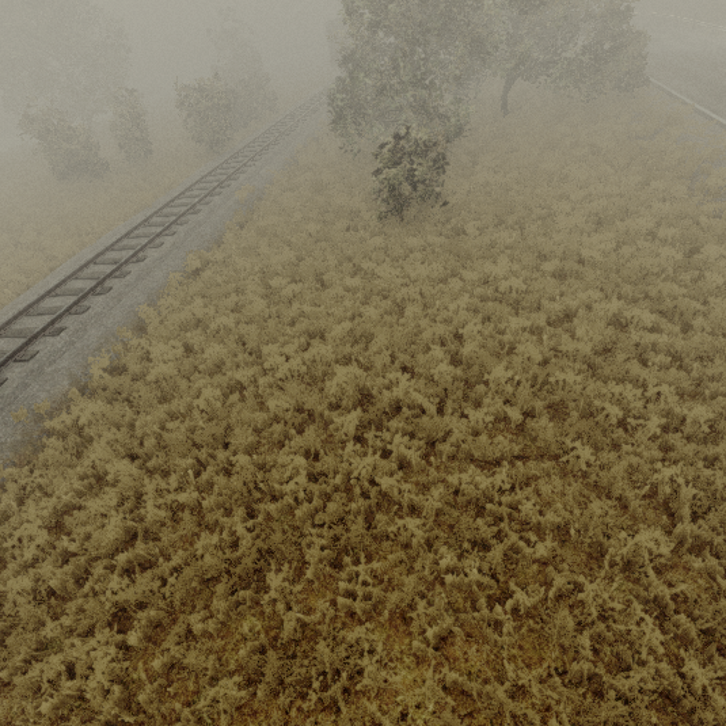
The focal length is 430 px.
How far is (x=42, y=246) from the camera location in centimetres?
1830

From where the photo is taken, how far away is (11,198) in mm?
25326

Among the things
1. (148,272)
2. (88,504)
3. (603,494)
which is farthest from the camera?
(148,272)

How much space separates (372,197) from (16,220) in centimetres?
1799

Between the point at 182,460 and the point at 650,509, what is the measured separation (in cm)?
778

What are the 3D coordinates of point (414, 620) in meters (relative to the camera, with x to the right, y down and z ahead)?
(0.69, 3.44, 5.90)

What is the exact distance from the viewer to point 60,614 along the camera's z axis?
21.8ft

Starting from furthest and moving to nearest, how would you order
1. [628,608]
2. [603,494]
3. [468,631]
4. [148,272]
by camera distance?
[148,272]
[603,494]
[468,631]
[628,608]

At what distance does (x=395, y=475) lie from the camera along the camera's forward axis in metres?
7.06

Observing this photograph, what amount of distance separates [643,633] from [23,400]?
484 inches

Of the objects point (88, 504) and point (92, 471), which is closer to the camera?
point (88, 504)

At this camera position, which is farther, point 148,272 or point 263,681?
point 148,272

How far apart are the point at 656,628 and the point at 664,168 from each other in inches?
654

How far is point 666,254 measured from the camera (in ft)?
35.7

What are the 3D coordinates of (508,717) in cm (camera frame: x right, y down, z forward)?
(159, 386, 484)

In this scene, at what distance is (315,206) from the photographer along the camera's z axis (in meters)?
17.2

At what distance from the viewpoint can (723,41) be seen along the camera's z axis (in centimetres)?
3375

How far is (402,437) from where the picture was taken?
828 cm

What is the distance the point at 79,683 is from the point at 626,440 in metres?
8.75

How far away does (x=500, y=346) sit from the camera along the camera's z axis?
9488 millimetres
